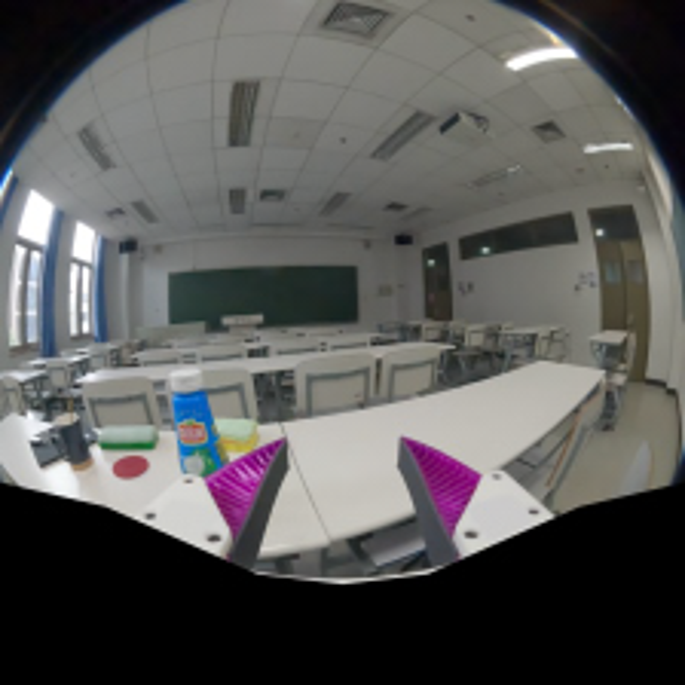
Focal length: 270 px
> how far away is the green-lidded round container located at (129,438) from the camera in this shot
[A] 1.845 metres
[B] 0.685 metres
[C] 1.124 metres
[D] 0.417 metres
D
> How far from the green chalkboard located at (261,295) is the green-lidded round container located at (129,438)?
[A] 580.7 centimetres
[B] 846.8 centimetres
A
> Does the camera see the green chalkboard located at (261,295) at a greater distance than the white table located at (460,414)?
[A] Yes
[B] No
A
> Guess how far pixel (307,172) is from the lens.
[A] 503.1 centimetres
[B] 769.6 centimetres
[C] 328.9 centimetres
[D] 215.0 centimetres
C
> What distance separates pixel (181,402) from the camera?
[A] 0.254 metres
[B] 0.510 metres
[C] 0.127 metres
A
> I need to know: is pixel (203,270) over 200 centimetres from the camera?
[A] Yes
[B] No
A
